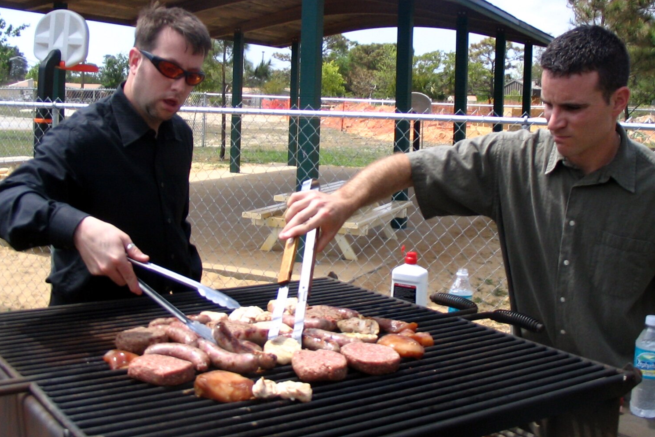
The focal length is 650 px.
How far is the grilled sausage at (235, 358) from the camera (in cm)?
184.7
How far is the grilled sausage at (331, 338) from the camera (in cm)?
206.4
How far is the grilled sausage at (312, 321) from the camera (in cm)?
221.7
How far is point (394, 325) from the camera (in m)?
2.250
